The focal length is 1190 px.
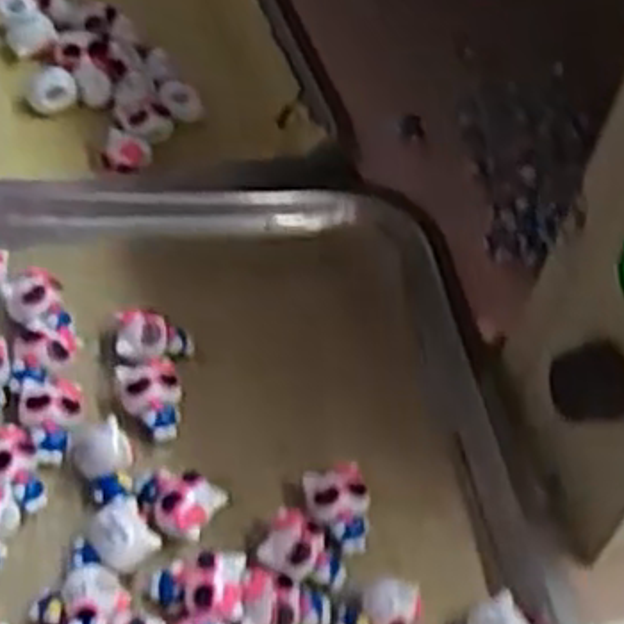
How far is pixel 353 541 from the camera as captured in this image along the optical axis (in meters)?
0.480

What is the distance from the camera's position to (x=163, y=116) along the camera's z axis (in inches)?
24.35

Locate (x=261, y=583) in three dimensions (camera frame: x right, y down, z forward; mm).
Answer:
(-19, 102, 449)

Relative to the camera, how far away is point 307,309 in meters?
0.563

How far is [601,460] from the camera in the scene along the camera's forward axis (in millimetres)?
480

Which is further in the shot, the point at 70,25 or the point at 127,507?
the point at 70,25

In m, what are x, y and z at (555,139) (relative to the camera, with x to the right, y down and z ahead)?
(0.135, -0.096, 0.663)

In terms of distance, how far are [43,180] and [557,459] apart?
0.897ft

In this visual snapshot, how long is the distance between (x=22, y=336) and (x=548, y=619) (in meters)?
0.246

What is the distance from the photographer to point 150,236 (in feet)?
1.894

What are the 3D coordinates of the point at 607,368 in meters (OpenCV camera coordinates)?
(0.115, 0.022, 0.466)

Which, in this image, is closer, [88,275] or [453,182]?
[88,275]

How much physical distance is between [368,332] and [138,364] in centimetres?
11.1

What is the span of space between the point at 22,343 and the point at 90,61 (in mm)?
203

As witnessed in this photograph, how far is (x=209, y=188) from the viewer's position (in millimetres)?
594

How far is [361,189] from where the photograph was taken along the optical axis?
1.982 feet

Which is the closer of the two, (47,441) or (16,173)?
(47,441)

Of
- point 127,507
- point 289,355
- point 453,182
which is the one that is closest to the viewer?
point 127,507

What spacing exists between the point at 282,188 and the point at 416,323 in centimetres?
9.8

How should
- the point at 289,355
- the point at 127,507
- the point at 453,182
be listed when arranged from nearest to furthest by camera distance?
the point at 127,507, the point at 289,355, the point at 453,182

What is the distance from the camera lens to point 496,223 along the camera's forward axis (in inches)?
24.04

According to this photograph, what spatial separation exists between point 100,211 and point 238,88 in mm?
143

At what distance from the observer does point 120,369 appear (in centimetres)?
51.1
